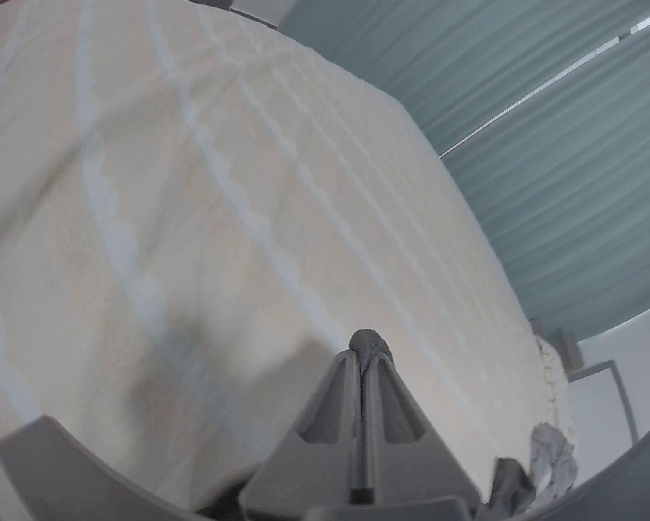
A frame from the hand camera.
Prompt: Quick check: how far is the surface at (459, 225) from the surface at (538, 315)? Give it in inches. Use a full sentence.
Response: Between the surface at (459, 225) and the surface at (538, 315), the distance is 52.3 in.

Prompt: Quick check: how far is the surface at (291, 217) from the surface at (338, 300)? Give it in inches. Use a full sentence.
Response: Between the surface at (291, 217) and the surface at (338, 300), the distance is 2.7 in.

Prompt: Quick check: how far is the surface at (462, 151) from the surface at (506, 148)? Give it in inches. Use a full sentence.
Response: Between the surface at (462, 151) and the surface at (506, 148), the distance is 10.0 in.

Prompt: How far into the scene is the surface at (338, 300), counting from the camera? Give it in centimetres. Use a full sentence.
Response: Looking through the camera, the surface at (338, 300) is about 16.5 cm away.

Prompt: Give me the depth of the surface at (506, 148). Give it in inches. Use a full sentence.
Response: The surface at (506, 148) sits 35.1 in from the camera.

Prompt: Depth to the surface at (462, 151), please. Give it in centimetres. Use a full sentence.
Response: Along the camera's viewing axis, the surface at (462, 151) is 104.4 cm out.

